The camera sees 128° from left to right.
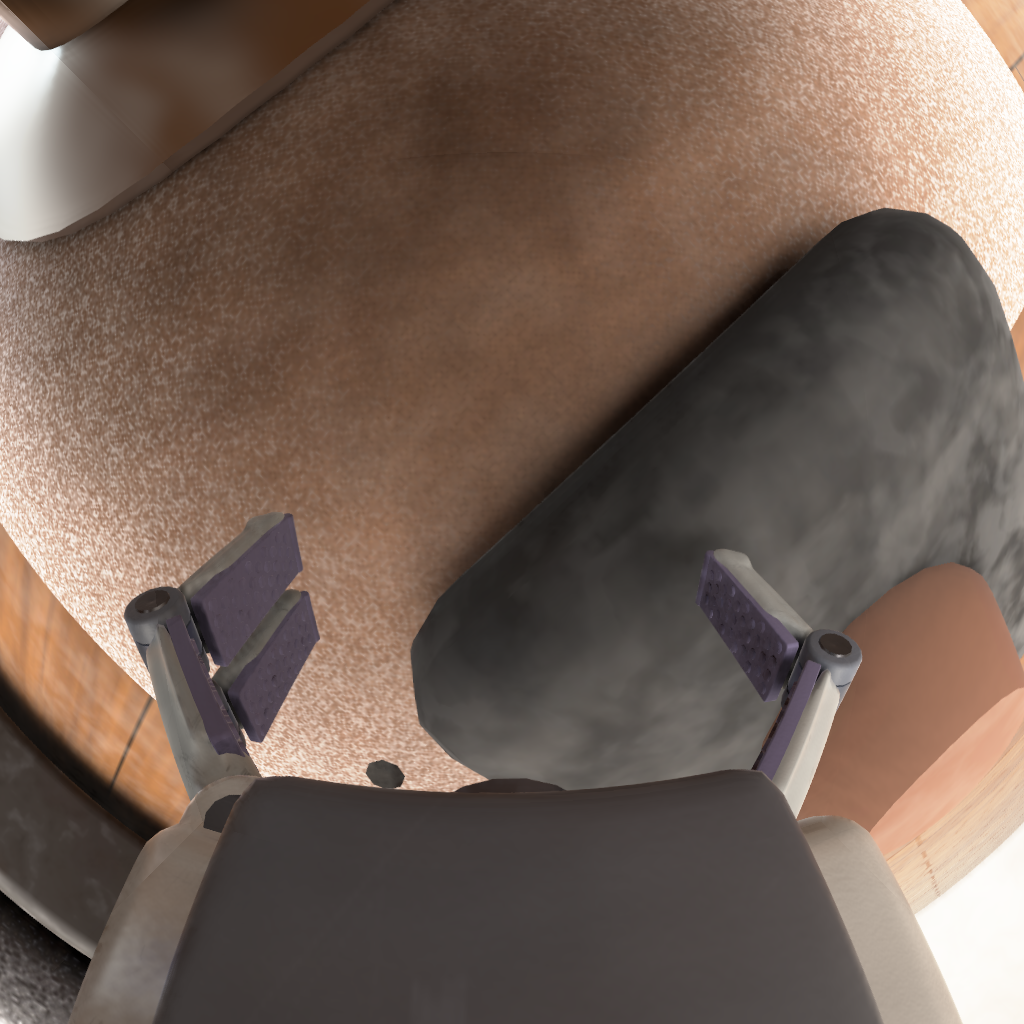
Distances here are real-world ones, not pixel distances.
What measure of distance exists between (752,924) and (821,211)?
13.56 inches

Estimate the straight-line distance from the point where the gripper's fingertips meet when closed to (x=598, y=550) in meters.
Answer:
0.055

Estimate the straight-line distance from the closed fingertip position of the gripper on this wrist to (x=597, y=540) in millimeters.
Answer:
57

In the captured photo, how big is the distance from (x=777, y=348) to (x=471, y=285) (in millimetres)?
158

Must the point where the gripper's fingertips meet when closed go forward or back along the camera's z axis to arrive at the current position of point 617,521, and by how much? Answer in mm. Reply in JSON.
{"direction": "forward", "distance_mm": 41}

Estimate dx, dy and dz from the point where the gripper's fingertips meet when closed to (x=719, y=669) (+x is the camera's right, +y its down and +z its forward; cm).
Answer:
(8.8, 4.5, 3.6)

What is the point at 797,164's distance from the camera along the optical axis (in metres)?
0.193

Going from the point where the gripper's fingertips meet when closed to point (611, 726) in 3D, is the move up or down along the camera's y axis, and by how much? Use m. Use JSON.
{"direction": "down", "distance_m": 0.071}

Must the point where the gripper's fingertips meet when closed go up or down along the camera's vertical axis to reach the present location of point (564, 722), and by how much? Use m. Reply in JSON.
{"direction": "down", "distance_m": 0.067}

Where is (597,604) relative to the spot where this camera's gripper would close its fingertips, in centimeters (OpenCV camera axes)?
(3.5, 1.5, 3.7)

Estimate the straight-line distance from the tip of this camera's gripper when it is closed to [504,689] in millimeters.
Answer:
71

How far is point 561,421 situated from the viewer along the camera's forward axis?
254 millimetres

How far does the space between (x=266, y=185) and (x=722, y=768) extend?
41.6 centimetres

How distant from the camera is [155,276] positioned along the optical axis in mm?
211

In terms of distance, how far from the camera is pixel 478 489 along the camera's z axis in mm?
267

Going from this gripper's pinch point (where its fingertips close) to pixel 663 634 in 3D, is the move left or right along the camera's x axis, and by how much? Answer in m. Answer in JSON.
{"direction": "right", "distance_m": 0.060}

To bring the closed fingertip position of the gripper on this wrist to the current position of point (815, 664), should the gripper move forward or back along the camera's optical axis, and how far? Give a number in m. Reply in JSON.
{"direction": "back", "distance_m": 0.053}

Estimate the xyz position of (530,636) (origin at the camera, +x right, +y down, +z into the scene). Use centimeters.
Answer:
(0.7, 5.0, 17.9)

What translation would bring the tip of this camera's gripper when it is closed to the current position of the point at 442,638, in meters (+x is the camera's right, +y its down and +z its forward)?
(-0.030, 0.038, 0.073)

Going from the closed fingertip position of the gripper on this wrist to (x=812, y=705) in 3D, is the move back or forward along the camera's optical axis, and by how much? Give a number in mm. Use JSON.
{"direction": "back", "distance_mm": 64}
